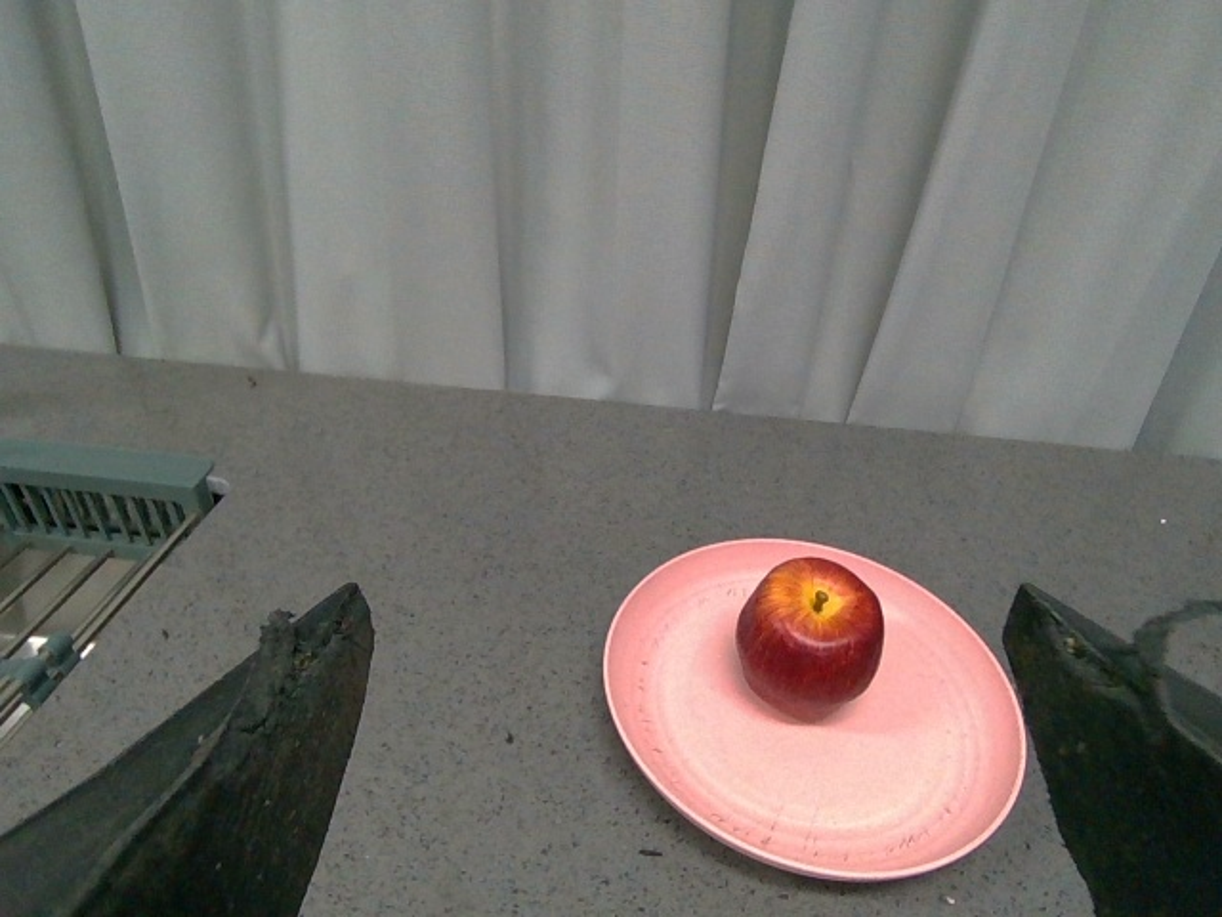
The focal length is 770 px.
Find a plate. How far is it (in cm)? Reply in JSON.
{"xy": [764, 763], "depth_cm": 40.1}
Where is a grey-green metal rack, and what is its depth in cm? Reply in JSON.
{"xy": [77, 518], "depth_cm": 63.5}
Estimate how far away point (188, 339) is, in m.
0.767
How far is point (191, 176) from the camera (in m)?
0.669
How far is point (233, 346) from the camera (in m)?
0.766
